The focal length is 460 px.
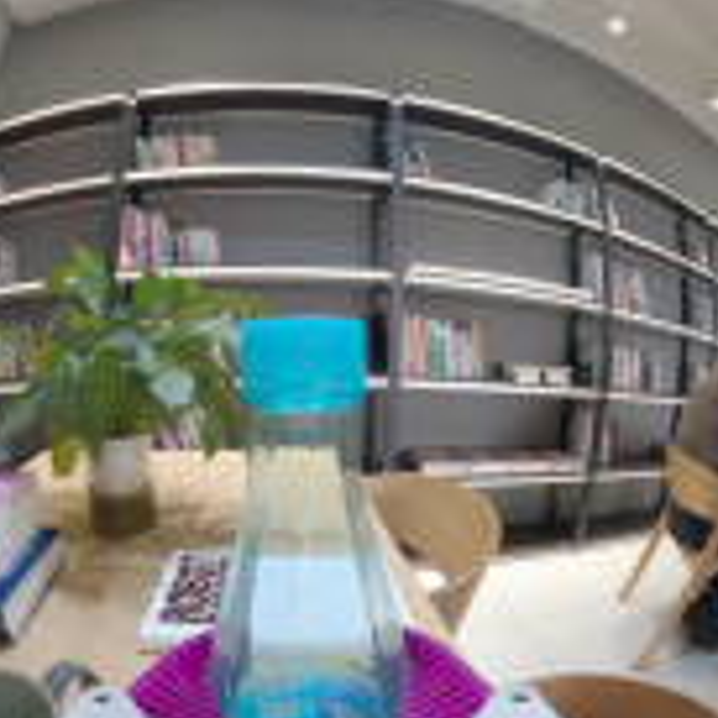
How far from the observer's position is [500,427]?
2.29m

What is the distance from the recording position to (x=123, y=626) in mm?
323

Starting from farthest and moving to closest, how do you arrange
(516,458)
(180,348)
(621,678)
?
1. (516,458)
2. (180,348)
3. (621,678)

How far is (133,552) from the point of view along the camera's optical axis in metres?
0.47

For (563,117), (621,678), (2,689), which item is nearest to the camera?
(2,689)

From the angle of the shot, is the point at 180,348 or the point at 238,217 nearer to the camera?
the point at 180,348

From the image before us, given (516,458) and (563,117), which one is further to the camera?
(563,117)

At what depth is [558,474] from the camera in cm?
200.1

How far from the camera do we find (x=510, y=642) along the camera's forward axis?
4.455 feet

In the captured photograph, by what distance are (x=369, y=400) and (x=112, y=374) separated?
1647 mm

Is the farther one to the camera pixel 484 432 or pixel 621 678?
pixel 484 432

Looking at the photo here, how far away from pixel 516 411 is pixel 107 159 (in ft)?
7.78

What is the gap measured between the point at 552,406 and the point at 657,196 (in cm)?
161.7

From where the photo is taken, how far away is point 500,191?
7.130 feet

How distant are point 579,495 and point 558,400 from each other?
1.940 feet

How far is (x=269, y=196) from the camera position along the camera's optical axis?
1.96m

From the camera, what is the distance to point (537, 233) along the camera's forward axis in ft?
7.29

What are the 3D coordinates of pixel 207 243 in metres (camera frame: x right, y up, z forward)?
(-0.604, 0.494, 1.777)

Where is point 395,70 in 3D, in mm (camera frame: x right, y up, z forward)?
(237, 1538, 2040)

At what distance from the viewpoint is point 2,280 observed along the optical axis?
61.92 inches

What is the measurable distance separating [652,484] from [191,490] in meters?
3.06

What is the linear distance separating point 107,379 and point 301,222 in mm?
1691

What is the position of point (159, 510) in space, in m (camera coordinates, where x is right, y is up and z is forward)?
(-0.293, -0.217, 0.603)
